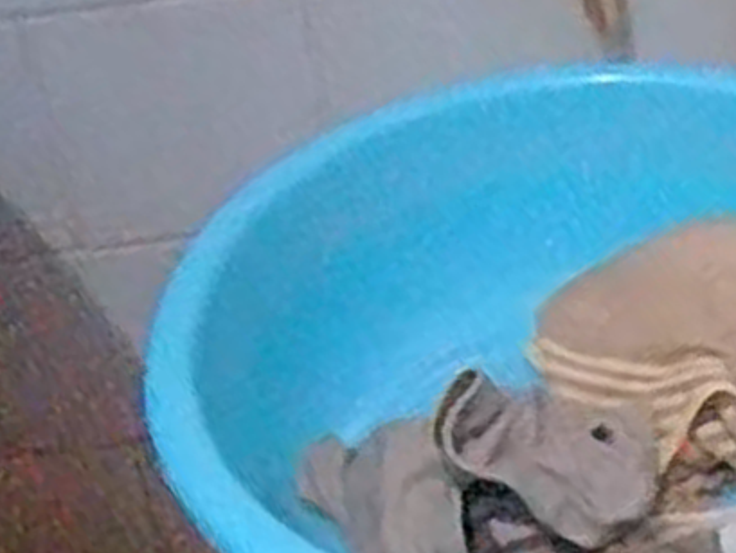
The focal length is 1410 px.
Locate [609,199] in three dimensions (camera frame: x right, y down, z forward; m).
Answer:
(0.120, -0.039, 0.700)

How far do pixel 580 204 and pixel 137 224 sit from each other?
12.73 inches

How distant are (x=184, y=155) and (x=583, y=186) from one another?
0.955 feet

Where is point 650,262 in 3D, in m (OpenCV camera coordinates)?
(0.126, -0.006, 0.627)

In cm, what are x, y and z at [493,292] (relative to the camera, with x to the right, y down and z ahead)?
(6.4, 0.8, 72.0)

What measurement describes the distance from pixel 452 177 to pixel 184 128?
0.24 m

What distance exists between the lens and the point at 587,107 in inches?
26.44

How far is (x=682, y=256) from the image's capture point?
2.038 feet

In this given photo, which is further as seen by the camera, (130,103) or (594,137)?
(130,103)

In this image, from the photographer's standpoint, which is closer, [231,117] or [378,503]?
[378,503]

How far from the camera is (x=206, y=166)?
895mm

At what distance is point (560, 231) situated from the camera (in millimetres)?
708

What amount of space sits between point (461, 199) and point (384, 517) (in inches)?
7.39

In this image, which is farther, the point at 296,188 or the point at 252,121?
the point at 252,121

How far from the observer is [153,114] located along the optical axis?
33.17 inches

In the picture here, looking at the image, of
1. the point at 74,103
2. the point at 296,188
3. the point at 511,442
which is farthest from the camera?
the point at 74,103

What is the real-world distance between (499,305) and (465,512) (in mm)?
194

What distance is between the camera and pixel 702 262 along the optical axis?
61.6cm

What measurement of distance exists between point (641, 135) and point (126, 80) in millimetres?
299

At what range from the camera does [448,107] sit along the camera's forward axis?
66.2 centimetres

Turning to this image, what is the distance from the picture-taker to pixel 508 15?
81.5cm

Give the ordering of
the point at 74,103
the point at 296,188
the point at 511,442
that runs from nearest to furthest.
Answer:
the point at 511,442
the point at 296,188
the point at 74,103

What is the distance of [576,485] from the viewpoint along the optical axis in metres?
0.54
